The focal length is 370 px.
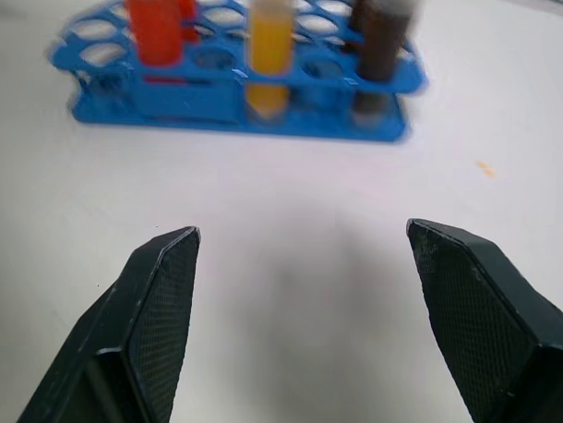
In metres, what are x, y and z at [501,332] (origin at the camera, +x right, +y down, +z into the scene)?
(0.038, 0.021, 0.064)

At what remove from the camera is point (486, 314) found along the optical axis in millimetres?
67

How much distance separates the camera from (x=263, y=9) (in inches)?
8.00

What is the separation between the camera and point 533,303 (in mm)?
63

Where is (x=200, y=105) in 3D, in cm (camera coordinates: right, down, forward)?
(-5.4, -7.1, 24.2)

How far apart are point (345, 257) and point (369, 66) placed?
0.126m

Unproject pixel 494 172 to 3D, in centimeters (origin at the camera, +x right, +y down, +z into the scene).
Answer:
(14.5, -2.7, 24.9)

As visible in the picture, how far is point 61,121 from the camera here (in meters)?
0.248

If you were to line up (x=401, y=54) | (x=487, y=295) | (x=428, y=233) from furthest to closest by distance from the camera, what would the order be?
1. (x=401, y=54)
2. (x=428, y=233)
3. (x=487, y=295)

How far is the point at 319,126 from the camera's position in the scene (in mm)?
258

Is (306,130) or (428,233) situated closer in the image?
(428,233)

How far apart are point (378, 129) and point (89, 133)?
201 millimetres

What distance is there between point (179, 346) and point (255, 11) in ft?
0.628

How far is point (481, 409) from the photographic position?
0.225 ft

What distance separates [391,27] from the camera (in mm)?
211

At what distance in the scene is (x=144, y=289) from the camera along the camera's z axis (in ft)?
0.214

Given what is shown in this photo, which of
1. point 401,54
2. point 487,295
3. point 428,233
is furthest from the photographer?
point 401,54

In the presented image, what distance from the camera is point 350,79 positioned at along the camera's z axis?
0.770 feet

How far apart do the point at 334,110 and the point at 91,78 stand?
0.582ft

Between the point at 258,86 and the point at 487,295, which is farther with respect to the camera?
the point at 258,86

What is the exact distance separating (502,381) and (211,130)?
22.7cm

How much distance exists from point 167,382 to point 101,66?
0.213 m

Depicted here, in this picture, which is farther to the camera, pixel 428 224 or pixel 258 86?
pixel 258 86
